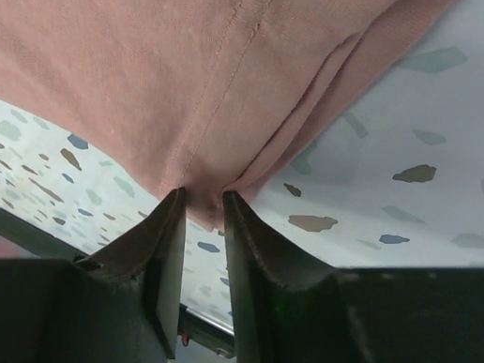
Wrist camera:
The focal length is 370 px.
is it lined up with the cloth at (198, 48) within 0.03 meters or not
Answer: nope
How far is the cloth in front of your fingers, counting only the direction they point?
Answer: In the pointing direction, the distance still to close between the jaws and the cloth is 0.008 meters.
